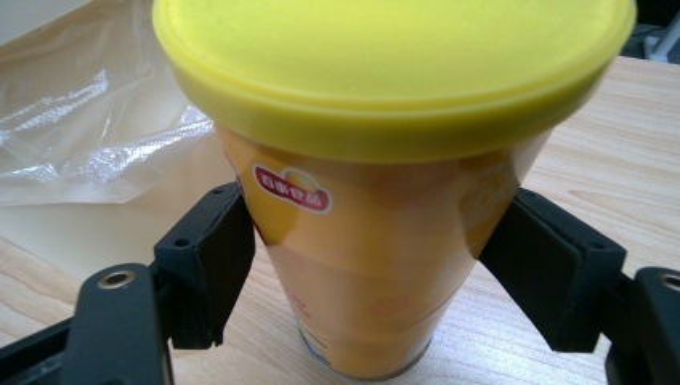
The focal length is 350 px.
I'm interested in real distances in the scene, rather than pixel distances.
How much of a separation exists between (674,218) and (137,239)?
0.282 m

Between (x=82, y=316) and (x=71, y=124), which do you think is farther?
(x=71, y=124)

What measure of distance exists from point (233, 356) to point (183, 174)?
8.8 cm

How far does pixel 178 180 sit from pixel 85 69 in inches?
2.35

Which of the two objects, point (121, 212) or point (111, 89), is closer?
point (111, 89)

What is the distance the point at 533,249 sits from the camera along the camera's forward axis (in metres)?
0.079

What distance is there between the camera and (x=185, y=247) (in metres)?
0.067

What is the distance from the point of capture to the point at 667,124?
0.807 feet

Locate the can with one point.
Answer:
(377, 199)

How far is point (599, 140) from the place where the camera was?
0.784 ft

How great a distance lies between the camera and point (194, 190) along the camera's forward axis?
0.537ft

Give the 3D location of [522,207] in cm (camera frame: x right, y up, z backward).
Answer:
(4.4, -0.4, -8.3)

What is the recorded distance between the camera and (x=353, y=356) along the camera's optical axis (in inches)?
4.44

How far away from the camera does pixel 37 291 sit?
0.188 meters

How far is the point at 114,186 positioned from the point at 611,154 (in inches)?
11.05

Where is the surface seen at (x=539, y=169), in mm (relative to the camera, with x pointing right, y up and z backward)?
(130, 15, -225)

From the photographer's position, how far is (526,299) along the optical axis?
3.25 inches

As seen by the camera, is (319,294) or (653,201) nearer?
(319,294)
